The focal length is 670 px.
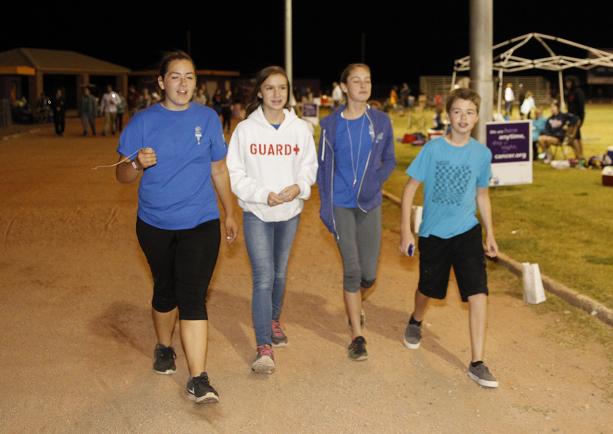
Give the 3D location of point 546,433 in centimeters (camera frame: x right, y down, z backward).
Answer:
(139, 125, -385)

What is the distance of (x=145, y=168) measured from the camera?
4141 millimetres

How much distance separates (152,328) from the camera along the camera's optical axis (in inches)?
223

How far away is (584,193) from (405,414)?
9.66 m

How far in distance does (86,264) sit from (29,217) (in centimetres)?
318

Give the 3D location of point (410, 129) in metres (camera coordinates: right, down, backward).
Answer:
(4.14, -3.49, -26.58)

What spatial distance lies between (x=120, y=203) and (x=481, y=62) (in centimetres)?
655

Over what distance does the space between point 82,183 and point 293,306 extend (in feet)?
29.4

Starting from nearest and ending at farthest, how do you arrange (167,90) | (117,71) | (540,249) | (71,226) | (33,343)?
1. (167,90)
2. (33,343)
3. (540,249)
4. (71,226)
5. (117,71)

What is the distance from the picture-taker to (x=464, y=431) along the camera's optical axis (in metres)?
3.86

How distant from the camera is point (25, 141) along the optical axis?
24453 mm

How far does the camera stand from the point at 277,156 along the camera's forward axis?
473cm

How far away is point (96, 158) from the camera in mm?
18656

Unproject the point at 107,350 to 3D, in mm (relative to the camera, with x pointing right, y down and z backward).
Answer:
(-1536, 1033, -5148)

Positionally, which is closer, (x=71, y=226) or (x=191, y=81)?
(x=191, y=81)

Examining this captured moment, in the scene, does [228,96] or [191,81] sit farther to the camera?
[228,96]

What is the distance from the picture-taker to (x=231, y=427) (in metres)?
3.91

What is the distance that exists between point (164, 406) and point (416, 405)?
1.59 meters

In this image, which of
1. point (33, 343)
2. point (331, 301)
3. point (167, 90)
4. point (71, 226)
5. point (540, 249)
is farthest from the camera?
point (71, 226)

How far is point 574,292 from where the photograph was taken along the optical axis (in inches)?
248

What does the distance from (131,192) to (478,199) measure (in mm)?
9099

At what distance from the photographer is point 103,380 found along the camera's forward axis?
15.0ft

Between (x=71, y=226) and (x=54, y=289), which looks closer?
(x=54, y=289)
